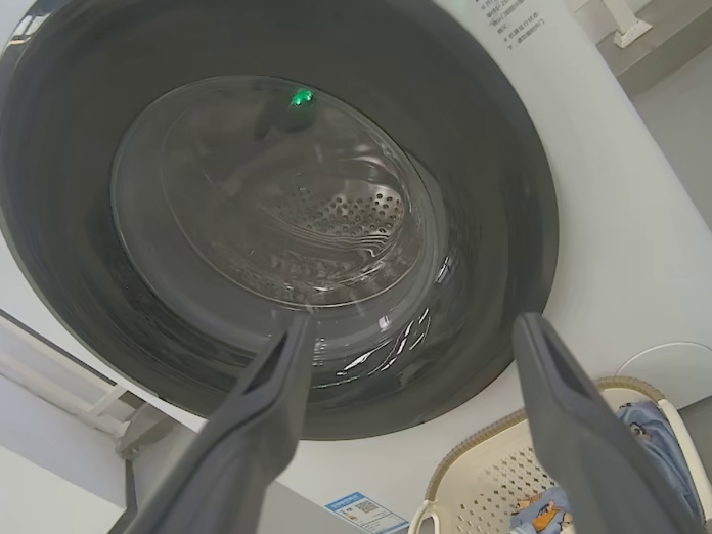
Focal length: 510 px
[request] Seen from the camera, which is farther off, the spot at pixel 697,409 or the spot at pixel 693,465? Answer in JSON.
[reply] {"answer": "spot at pixel 697,409"}
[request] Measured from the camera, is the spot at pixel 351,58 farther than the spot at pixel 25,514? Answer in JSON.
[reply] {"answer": false}
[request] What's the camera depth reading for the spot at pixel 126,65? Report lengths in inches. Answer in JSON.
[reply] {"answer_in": 15.3}
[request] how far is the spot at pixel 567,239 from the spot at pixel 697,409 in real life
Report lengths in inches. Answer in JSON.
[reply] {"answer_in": 12.2}
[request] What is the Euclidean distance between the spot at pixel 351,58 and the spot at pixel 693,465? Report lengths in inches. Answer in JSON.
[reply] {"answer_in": 15.9}
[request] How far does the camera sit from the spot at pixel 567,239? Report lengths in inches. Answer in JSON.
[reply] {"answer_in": 17.3}
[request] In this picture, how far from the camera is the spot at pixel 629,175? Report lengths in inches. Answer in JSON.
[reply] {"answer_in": 15.8}
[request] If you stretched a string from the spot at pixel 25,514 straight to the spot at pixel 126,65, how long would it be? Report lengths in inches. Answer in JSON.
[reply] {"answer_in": 69.0}
